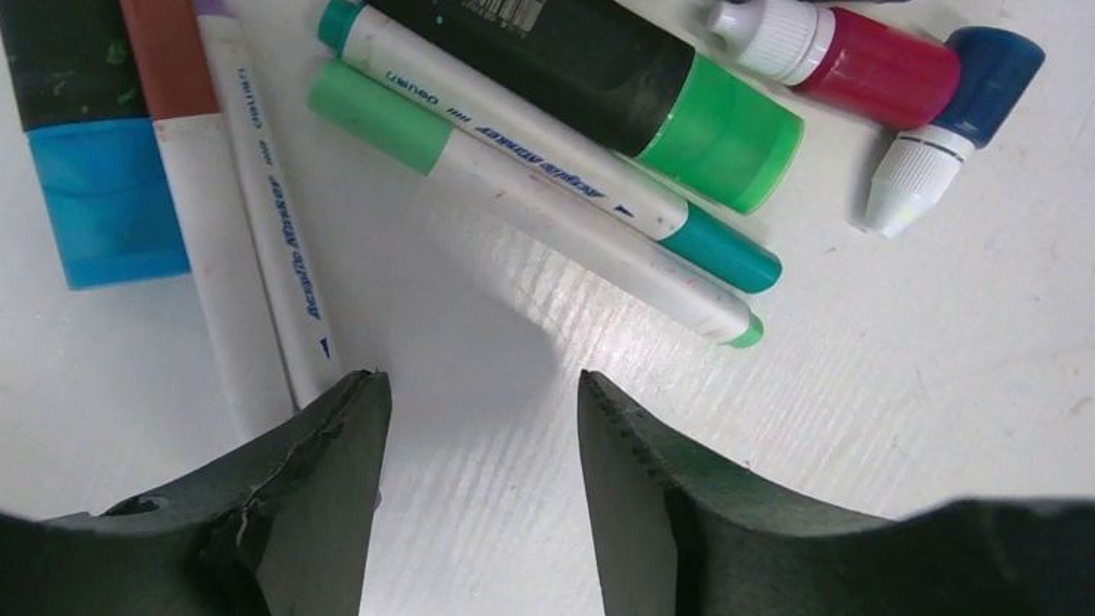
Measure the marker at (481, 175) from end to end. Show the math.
True size ≈ 12.1 cm
Edges: (315, 81), (762, 335)
Apparent size = √((762 − 315)² + (335 − 81)²) = 514 px
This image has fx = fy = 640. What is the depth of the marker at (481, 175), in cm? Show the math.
Depth = focal length × true size / apparent size = 640 × 12.1 / 514 = 15.1 cm
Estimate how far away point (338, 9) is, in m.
0.130
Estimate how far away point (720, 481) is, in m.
0.082
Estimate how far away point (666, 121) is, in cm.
13.9
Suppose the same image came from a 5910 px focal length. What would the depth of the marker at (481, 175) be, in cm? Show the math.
Depth = focal length × true size / apparent size = 5910 × 12.1 / 514 = 139.1 cm
